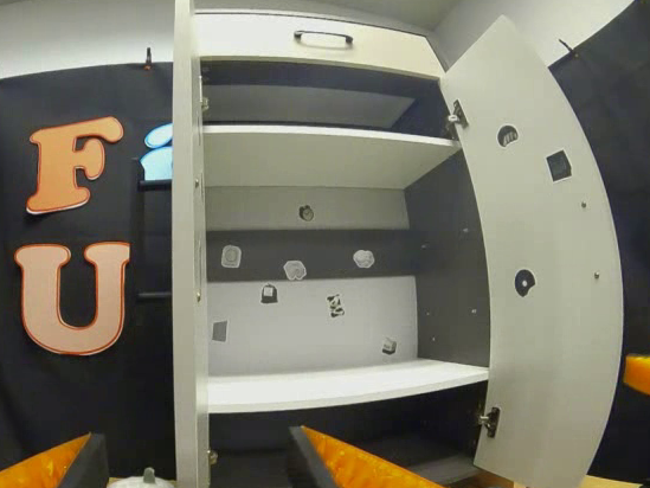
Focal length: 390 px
The depth at point (19, 139) is 75 cm.
Point (8, 381) and point (399, 97) are 123 cm apart.
Seen from the camera, point (362, 422) lies at a depth of 80 cm.
The distance from the camera to point (8, 381) comes out to 63 cm.
From point (256, 196) to point (399, 264) it is 38 cm.
Between point (462, 299) and point (399, 264), the more distant from the lens is point (399, 264).
The depth of point (399, 97) is 80 cm.
The image puts point (256, 196) at a depth of 82 cm.
